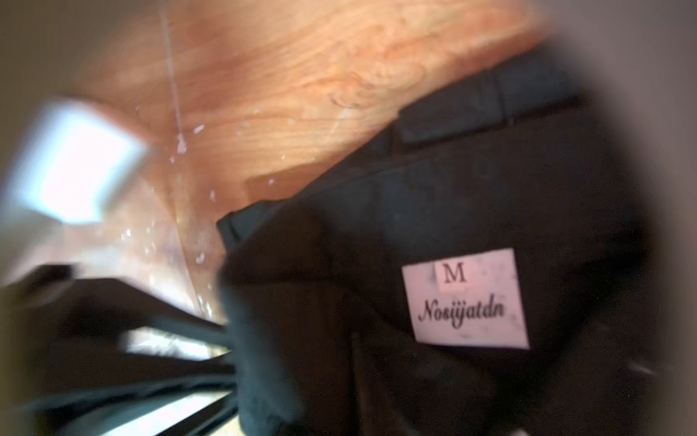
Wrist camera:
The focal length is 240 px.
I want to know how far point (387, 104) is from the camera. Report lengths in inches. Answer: Looks like 4.4 in.
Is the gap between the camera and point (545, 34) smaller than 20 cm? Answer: yep
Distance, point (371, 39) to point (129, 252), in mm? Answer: About 248 mm apart.
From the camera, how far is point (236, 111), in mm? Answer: Roughly 150 mm.
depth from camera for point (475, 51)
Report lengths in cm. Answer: Around 9.7 cm.
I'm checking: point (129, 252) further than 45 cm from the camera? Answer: nope
